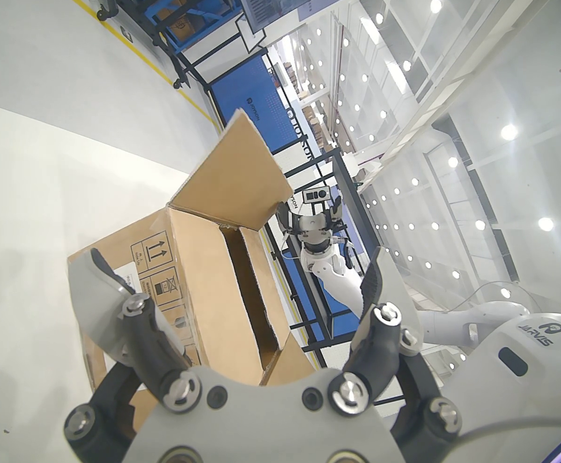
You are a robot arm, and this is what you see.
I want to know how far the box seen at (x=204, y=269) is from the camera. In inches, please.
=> Looks like 9.1 inches.
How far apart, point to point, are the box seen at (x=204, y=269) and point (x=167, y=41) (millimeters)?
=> roughly 3326 millimeters
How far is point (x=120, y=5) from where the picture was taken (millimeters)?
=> 1779 millimeters, roughly.
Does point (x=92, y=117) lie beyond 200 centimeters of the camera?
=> nope
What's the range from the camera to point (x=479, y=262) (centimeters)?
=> Its depth is about 452.0 centimeters.
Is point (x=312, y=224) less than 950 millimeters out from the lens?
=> yep
